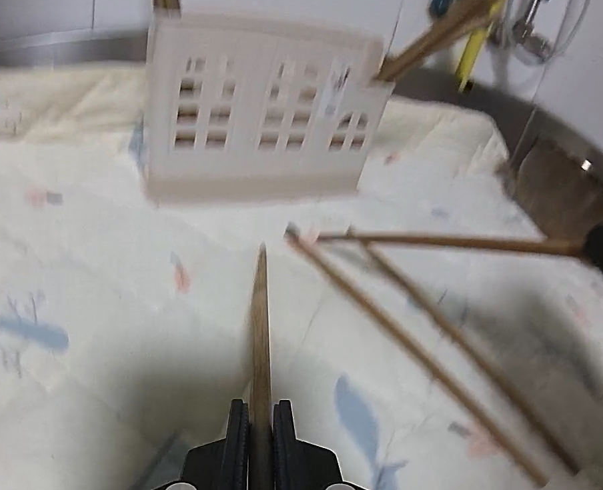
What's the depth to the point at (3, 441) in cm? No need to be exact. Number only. 13
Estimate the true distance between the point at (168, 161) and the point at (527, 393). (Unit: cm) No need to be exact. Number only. 30
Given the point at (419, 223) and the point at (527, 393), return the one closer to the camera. point at (527, 393)
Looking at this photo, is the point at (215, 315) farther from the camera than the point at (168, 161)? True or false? false
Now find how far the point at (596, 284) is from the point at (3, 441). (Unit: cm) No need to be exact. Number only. 55
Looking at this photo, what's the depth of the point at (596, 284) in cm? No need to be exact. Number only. 39
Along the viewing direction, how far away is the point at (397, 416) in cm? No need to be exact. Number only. 20
